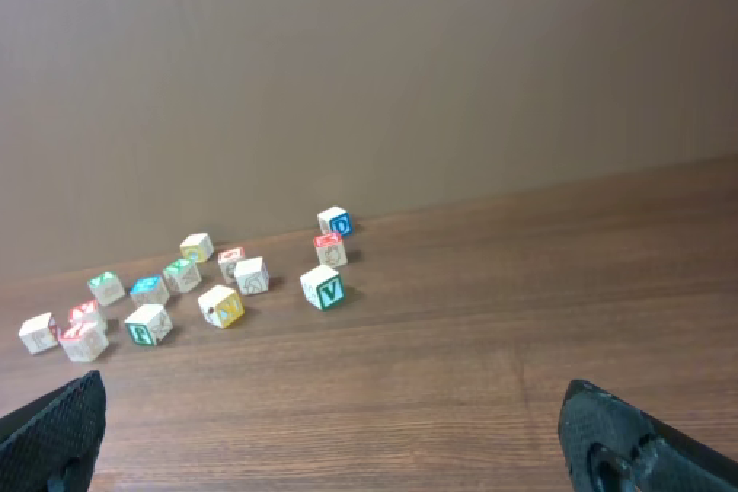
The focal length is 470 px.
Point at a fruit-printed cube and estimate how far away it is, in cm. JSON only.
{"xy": [219, 302], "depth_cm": 46.3}
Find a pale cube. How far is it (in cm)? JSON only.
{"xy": [38, 332], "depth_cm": 51.4}
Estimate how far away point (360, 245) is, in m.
0.547
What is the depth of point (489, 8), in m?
0.492
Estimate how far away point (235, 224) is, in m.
0.653
